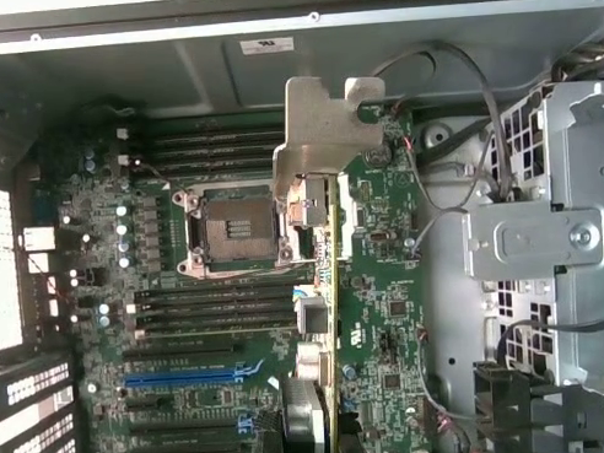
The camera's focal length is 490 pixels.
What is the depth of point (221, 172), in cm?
38.6
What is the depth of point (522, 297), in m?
0.353
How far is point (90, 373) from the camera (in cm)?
39.6
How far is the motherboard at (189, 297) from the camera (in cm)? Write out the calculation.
Physical span ≈ 28.9 cm
Edge pixels: (63, 309), (420, 276)
Span in pixels = √((420 - 63)² + (309 - 276)²) = 359 px
Depth = focal length × physical span / span in pixels = 490 × 28.9 / 359 = 39.4 cm
